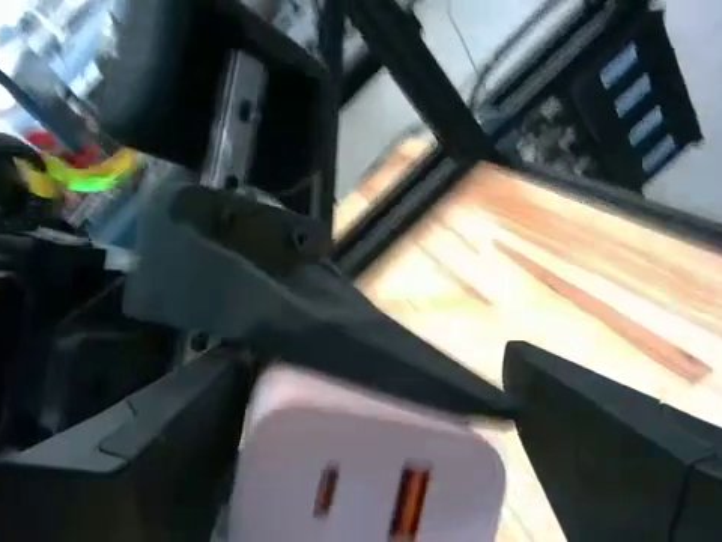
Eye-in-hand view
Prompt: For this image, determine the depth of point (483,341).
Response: 37.6 centimetres

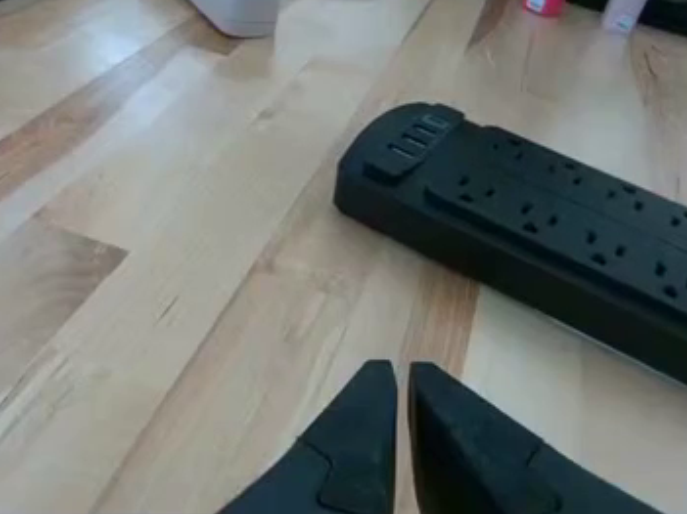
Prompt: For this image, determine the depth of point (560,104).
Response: 45.0 centimetres

